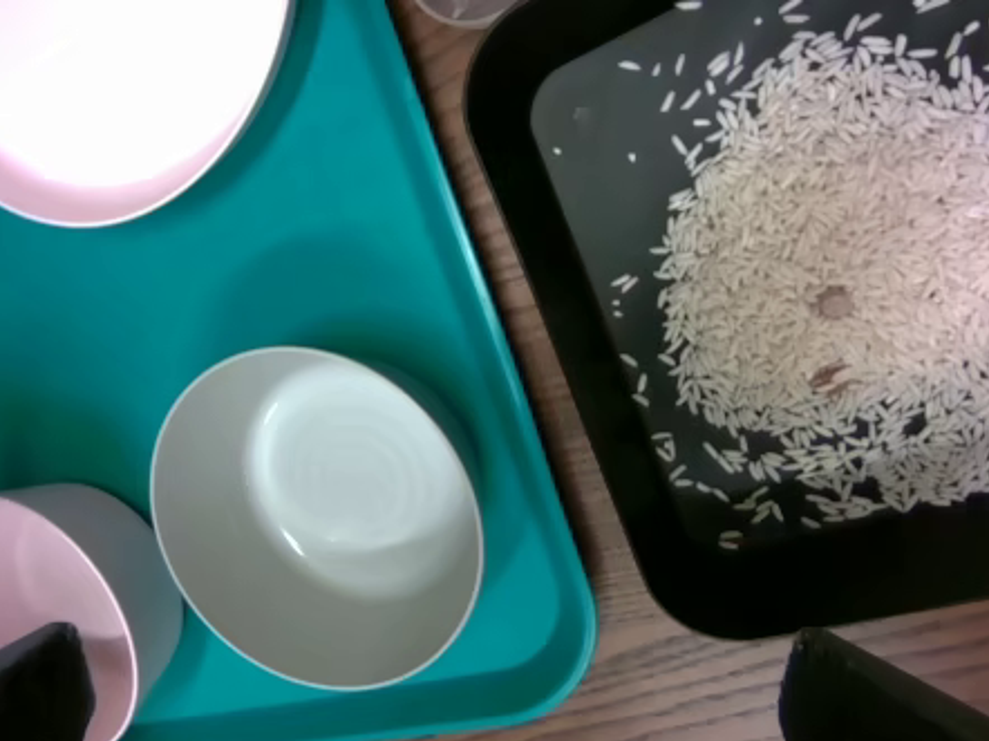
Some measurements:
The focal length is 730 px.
what's the side-to-side gap from the fingers to the white plate at <83, 101>
Report lengths in cm.
13.4 centimeters left.
How far to the side of the end effector does the pinkish bowl at <16, 610> lie? Report lengths in cm.
20.2 centimeters left.
I need to know which of the whitish-green bowl at <316, 516> and the teal tray at <495, 451> is closer to the gripper fingertips.
The teal tray.
distance from camera to the pinkish bowl at <16, 610>? Report lengths in cm.
Approx. 34.8 centimeters.
